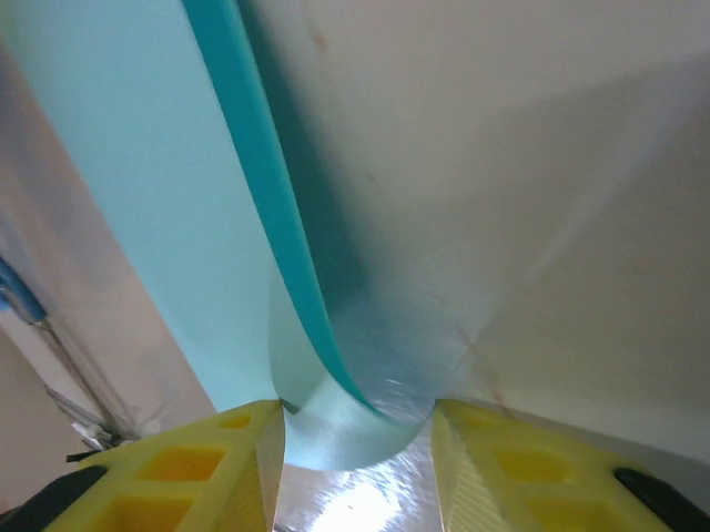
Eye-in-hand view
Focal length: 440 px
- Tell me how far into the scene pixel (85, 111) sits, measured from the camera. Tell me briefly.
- 121 millimetres from the camera.
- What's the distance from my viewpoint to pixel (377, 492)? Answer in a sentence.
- I'd say 138 millimetres.
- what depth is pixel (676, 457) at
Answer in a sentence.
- Pixel (676, 457) sits about 68 millimetres away.
